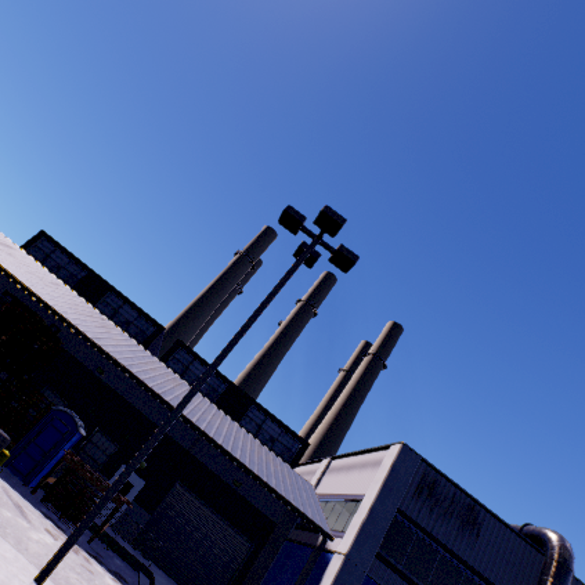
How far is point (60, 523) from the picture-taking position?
1453 centimetres

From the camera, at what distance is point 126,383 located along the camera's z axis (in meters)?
23.5

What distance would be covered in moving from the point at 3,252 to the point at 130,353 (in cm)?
808

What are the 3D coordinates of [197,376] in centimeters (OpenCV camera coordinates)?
(-627, 548, 2806)

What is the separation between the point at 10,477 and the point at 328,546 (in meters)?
12.8

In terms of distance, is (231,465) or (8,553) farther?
(231,465)

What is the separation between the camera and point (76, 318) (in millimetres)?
19421

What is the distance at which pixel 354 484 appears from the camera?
2083cm

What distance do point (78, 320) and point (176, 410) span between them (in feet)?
41.2

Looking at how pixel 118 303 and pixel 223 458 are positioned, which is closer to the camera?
pixel 223 458

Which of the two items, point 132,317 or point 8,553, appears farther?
point 132,317

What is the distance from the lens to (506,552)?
18725 mm

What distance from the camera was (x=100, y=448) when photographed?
22.0 meters

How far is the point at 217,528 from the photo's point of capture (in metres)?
22.3

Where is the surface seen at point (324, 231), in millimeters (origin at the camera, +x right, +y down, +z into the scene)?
(778, -1592, 11839)

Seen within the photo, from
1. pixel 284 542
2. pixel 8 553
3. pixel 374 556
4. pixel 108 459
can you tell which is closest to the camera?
pixel 8 553

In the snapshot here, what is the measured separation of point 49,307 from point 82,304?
16.7 ft

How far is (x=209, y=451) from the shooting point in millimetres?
23475

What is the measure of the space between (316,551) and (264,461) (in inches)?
187

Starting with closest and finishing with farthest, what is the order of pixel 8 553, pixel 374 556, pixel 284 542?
1. pixel 8 553
2. pixel 374 556
3. pixel 284 542

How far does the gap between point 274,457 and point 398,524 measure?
7845mm

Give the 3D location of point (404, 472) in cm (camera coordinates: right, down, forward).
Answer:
(446, 736, 1853)

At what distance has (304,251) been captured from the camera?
12004mm
